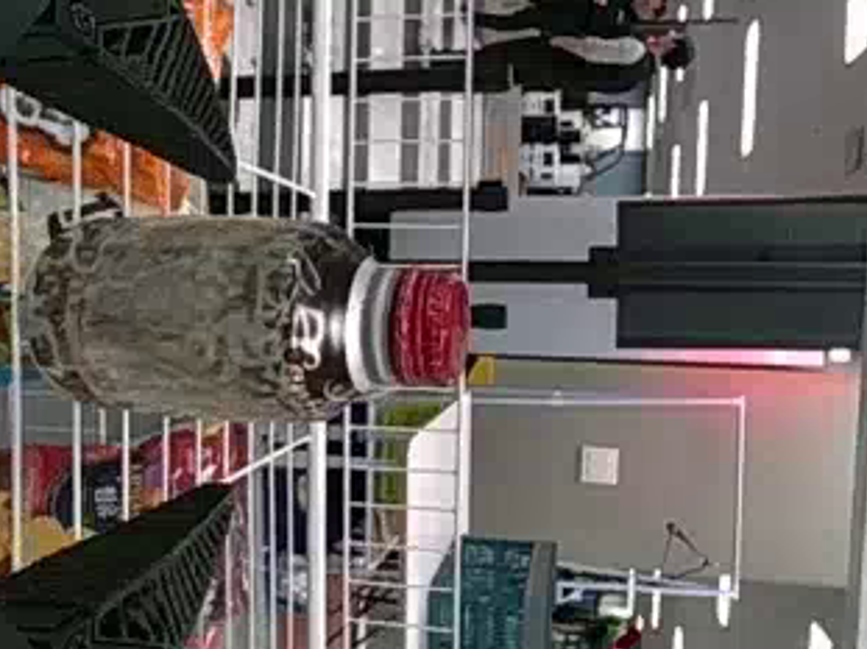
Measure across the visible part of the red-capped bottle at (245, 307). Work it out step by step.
Physical size ~ 5.9 cm
Edges: (238, 418), (252, 218)
Size in pixels = sqrt((252 - 238)**2 + (418 - 218)**2) = 200 px
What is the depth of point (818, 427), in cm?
192.7
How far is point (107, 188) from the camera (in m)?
0.38
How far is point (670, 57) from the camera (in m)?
4.03
